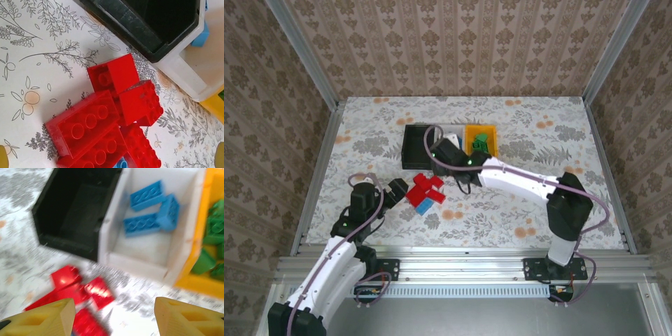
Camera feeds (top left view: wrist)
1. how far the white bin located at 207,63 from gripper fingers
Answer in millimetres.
I estimate 293 millimetres.
